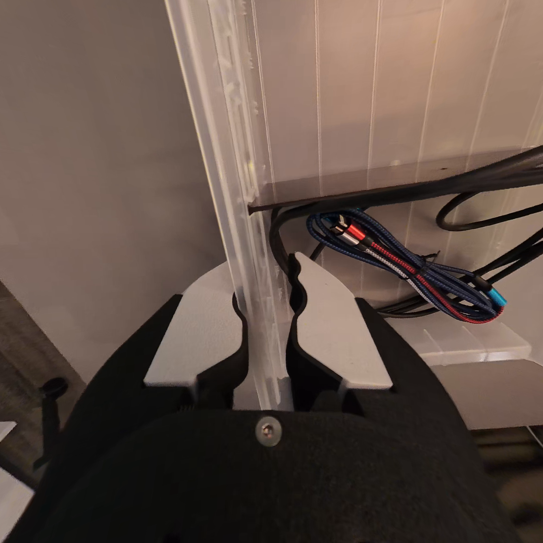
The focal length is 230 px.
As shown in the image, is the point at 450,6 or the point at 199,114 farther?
the point at 450,6

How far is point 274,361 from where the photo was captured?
0.14m

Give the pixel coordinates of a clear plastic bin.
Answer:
(232, 147)

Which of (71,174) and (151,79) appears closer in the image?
(151,79)

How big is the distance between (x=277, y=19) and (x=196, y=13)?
0.10 meters

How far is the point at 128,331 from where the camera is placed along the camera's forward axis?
0.23 m

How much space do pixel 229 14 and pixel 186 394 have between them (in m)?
0.16

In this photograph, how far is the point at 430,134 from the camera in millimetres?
154

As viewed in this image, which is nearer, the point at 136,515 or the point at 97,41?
the point at 136,515

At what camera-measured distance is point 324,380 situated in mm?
66

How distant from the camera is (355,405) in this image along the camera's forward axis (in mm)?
60

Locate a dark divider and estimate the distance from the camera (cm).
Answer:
[378, 176], 16.5 cm

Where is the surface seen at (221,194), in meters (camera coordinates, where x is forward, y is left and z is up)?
(0.081, 0.018, 0.027)

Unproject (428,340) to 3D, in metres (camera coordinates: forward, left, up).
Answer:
(0.194, -0.134, -0.059)

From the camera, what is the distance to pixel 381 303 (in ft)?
0.70

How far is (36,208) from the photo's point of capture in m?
0.18

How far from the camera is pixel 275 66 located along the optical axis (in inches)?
5.42

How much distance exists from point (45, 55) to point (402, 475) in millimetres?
249

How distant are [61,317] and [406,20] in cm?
35.6

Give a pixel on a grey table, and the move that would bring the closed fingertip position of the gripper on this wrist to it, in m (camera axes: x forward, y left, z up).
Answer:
[88,147], offset (0.014, 0.126, 0.078)
